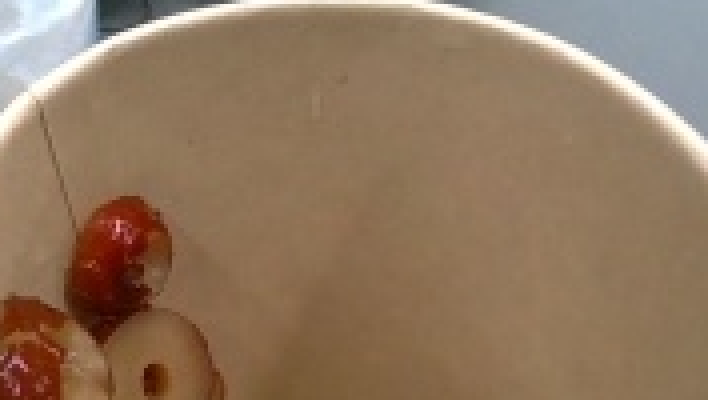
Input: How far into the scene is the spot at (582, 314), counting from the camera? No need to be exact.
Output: Around 11 centimeters.
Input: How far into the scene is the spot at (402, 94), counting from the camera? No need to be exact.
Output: Around 11 centimeters.
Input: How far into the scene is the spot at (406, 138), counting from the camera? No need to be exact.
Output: Around 11 centimeters.
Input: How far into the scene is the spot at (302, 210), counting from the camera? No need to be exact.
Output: Around 13 centimeters.
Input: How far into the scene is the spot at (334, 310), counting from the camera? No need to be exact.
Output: Around 15 centimeters.
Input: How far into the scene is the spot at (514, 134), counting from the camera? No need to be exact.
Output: Around 10 centimeters.
